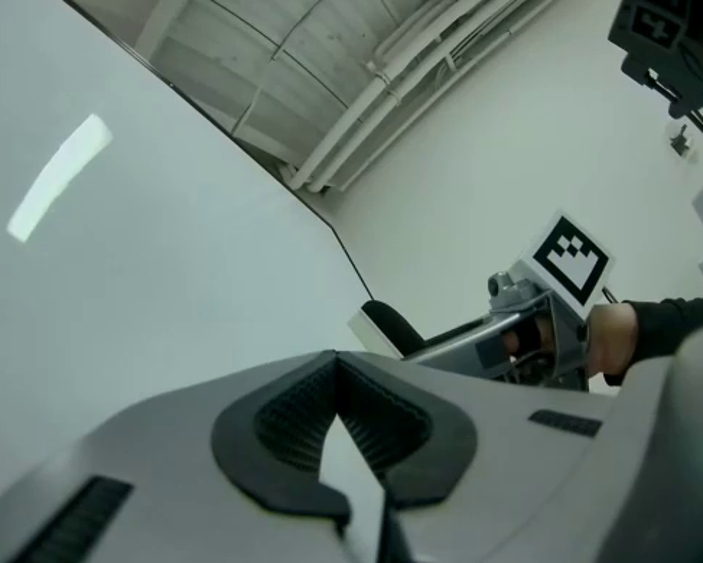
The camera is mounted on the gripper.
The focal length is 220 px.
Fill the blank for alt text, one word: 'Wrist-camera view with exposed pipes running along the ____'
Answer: Ceiling
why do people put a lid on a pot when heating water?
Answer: A lid traps heat and steam, so the water boils sooner.
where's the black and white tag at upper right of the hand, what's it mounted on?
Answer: on the hand-held gripper
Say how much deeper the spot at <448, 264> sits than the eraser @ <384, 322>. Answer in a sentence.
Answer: The spot at <448, 264> is 46.0 inches farther back.
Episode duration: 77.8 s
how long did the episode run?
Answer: The episode ran for 77.8 s.
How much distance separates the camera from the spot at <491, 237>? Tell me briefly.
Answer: Estimated at 47.0 inches.
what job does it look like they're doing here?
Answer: Someone seems to be wiping a large glossy white board using a hand-held gripper.
